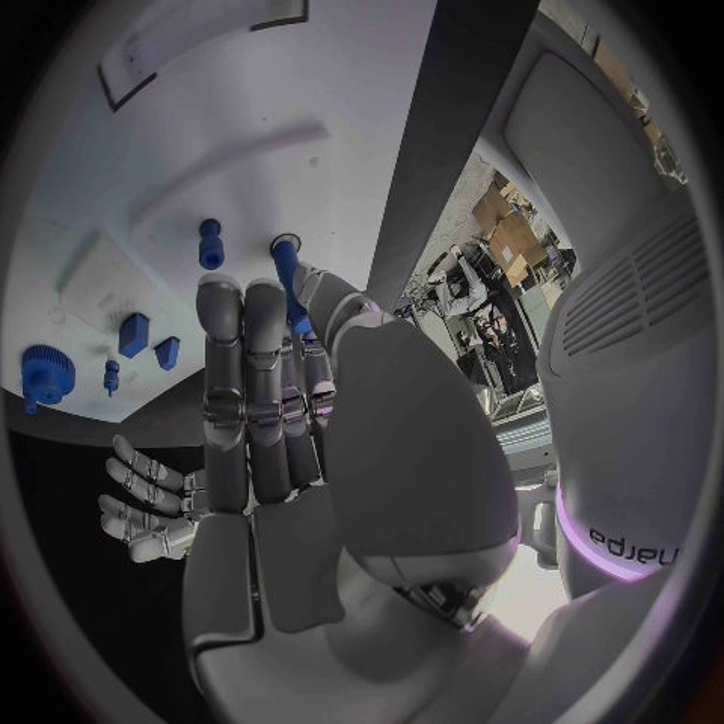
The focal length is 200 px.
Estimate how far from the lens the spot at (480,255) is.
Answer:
2.18m
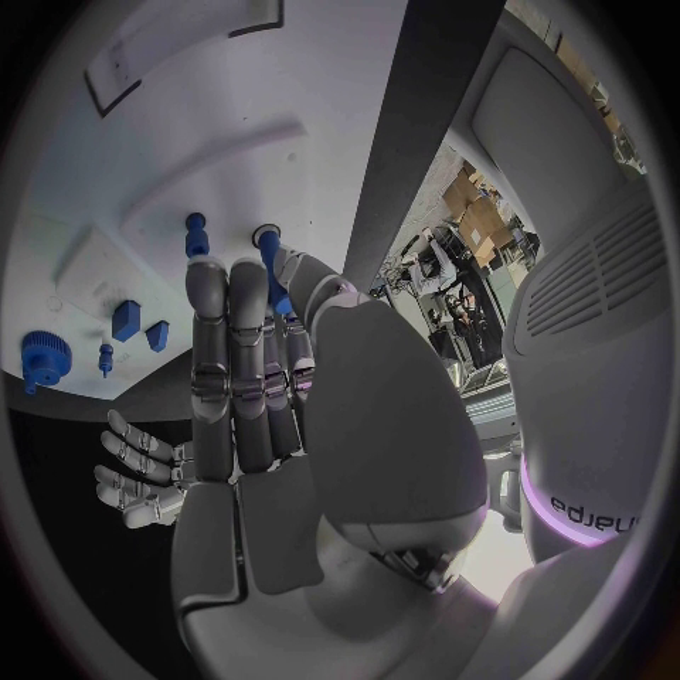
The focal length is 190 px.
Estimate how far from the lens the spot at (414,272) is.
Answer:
2.38m
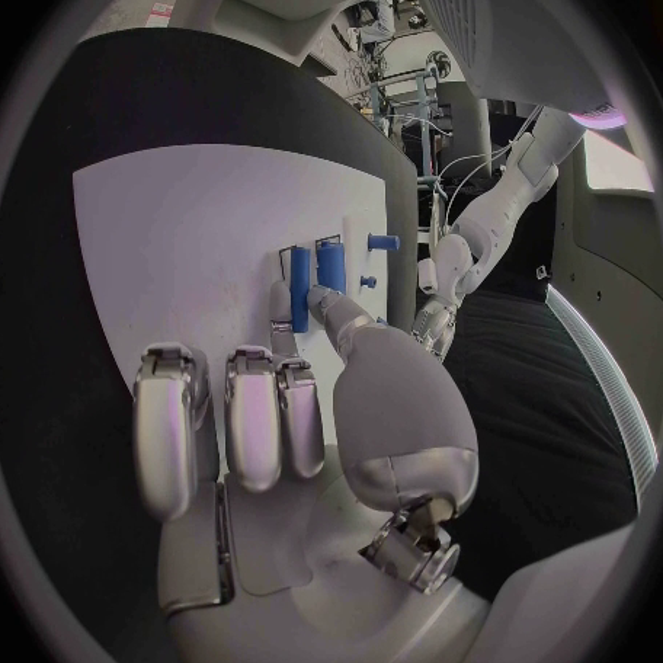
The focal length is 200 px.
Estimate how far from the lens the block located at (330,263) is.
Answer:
0.16m
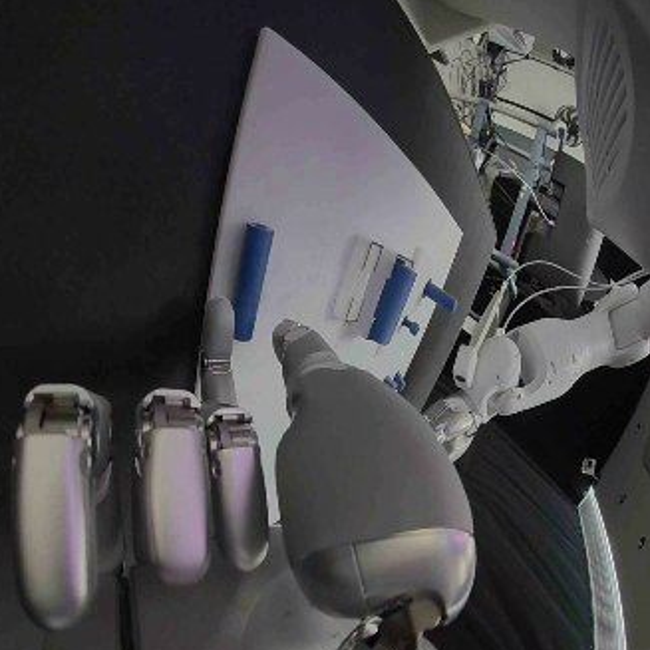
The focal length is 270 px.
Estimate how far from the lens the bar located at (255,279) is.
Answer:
0.13m
